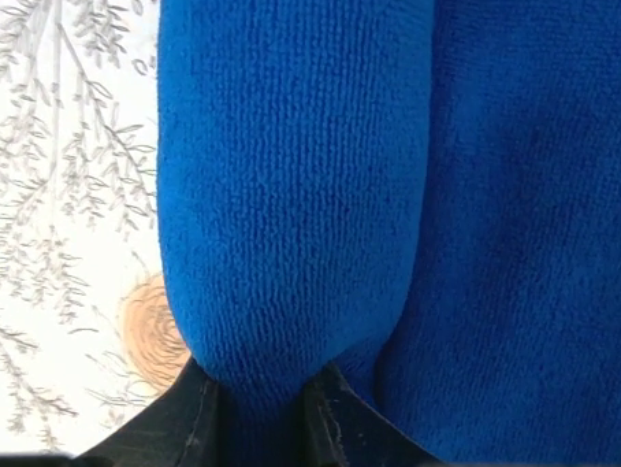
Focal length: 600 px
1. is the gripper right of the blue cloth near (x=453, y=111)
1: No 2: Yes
1: No
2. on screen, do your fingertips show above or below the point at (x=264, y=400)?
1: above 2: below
1: above
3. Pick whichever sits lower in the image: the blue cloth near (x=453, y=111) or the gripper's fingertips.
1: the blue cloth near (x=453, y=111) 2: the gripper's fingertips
2: the gripper's fingertips
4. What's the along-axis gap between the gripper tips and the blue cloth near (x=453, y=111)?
2.8 cm
